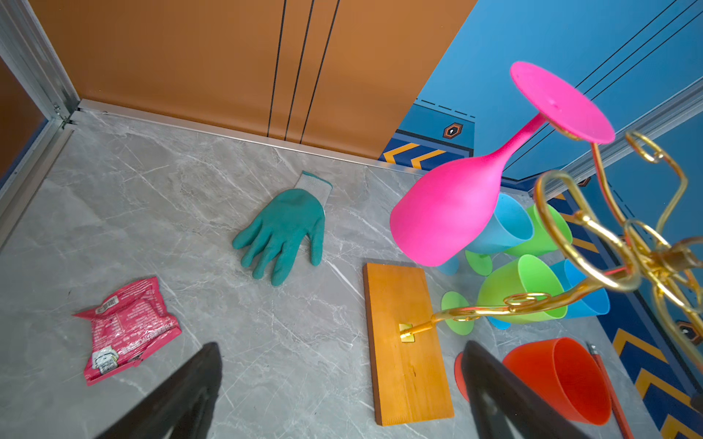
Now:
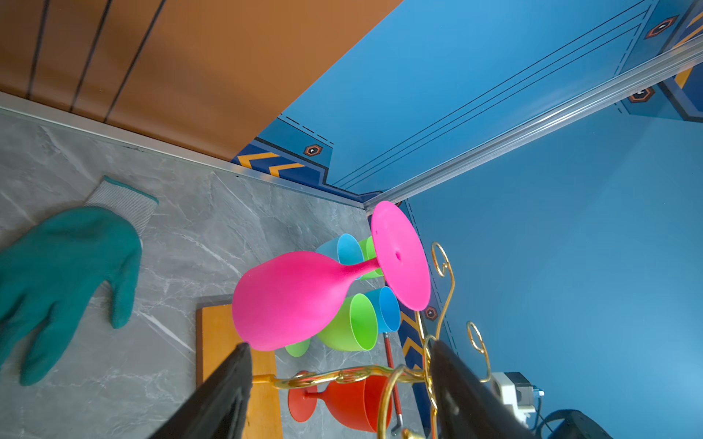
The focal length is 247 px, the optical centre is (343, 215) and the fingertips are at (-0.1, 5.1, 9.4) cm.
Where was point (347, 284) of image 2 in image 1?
[497, 169]
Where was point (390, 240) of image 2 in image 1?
[543, 93]
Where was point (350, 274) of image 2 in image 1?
[501, 157]
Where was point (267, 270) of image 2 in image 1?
[417, 184]
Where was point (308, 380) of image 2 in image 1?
[469, 310]
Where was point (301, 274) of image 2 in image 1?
[447, 172]
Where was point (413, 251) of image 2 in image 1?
[572, 101]
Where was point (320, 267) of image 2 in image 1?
[465, 163]
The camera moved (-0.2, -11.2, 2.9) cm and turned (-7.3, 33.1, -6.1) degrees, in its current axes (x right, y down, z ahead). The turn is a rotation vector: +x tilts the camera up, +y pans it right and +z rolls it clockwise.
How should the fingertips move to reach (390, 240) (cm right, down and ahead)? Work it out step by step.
In image 1: (543, 93)
Lens distortion: small
Without the rotation = (543, 93) rotated by (7.3, -33.1, 6.1) degrees = (384, 98)
Disparity in y = 98 - 240 = -142 px
Pixels from centre = 98 - 215 = -117 px
Depth = (focal length · move down - pixels from centre · move ahead) / disparity = (247 · (-11.2) - (-117) · 2.9) / (-142) = (-2766.4 - (-339.3)) / (-142) = -2427.1 / (-142) = 17.1 cm
Right of the camera = (x - centre x) · depth / focal length = (390 - 343) · 17.1 / 247 = 3.3 cm
Down from the camera = (y - centre y) · depth / focal length = (240 - 215) · 17.1 / 247 = 1.7 cm
From the fingertips = (right, down, depth) - fingertips = (3.3, 1.7, 17.1) - (-0.1, 5.1, 9.4) = (3.4, -3.4, 7.7) cm
Between the fingers? no
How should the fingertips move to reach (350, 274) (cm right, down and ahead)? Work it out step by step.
In image 1: (501, 157)
Lens distortion: small
Without the rotation = (501, 157) rotated by (7.3, -33.1, 6.1) degrees = (349, 143)
Disparity in y = 143 - 274 = -131 px
Pixels from centre = 143 - 215 = -72 px
Depth = (focal length · move down - pixels from centre · move ahead) / disparity = (247 · (-11.2) - (-72) · 2.9) / (-131) = (-2766.4 - (-208.8)) / (-131) = -2557.6 / (-131) = 19.5 cm
Right of the camera ≈ 0.6 cm
Down from the camera ≈ 4.4 cm
From the fingertips = (right, down, depth) - fingertips = (0.6, 4.4, 19.5) - (-0.1, 5.1, 9.4) = (0.7, -0.7, 10.1) cm
Between the fingers? no
